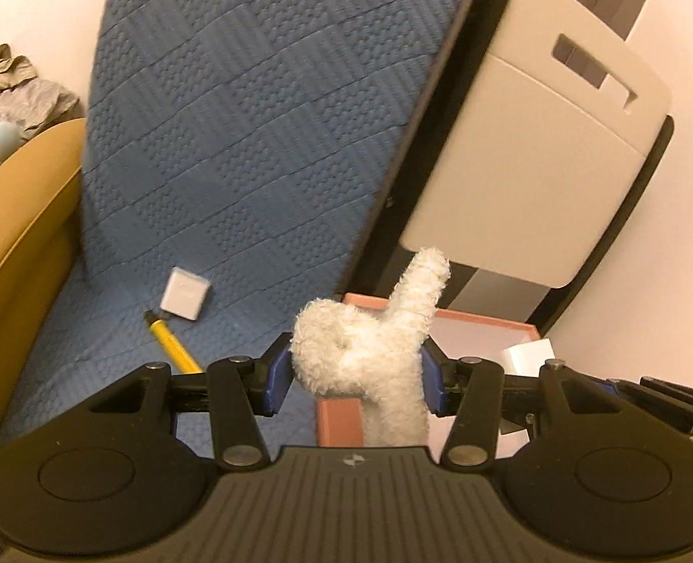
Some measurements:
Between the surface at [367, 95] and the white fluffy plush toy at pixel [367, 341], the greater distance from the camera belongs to the surface at [367, 95].
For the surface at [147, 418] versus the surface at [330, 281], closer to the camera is the surface at [147, 418].
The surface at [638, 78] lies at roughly 30.0 cm from the camera.
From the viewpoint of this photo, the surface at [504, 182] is 39.5 cm away.
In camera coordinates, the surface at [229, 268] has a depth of 47.9 cm.
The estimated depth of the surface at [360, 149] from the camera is 38.0 cm.
